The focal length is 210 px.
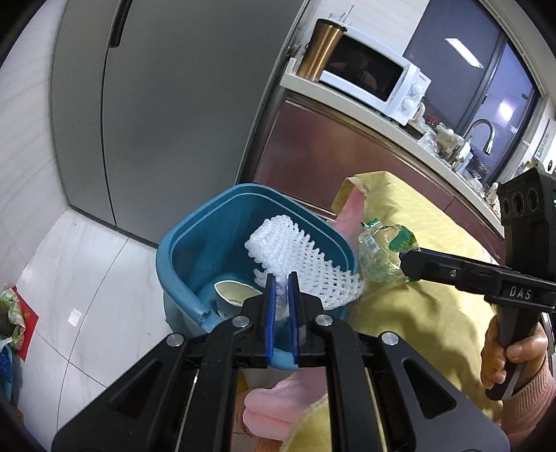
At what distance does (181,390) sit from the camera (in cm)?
5.1

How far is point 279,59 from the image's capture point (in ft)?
1.264

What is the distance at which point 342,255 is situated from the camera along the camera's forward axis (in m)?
0.278

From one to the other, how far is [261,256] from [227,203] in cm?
14.1

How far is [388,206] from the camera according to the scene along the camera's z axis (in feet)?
0.987

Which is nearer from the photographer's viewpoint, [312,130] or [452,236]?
[452,236]

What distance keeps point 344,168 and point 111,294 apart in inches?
38.68

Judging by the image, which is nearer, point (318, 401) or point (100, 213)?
point (318, 401)

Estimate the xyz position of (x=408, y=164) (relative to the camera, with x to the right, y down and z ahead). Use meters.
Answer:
(0.414, -0.196, 0.584)

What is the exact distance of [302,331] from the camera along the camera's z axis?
0.075m

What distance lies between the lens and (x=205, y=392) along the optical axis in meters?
0.043

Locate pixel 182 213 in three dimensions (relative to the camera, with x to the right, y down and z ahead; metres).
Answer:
(-0.341, -0.040, 0.689)

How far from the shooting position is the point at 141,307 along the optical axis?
655mm

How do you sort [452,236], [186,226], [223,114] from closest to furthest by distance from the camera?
[186,226]
[452,236]
[223,114]

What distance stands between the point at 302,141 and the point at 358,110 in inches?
7.42

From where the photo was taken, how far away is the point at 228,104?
443mm

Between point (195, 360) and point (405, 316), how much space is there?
169 millimetres

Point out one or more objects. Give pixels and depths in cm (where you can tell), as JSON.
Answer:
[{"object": "paper cup", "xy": [233, 295], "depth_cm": 32.1}, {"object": "grey refrigerator", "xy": [156, 104], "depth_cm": 43.3}, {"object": "white foam net", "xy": [291, 257]}, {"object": "wrapper", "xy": [382, 249], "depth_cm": 16.2}, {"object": "sink tap", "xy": [491, 128]}, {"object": "white microwave", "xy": [374, 80], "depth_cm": 58.5}]
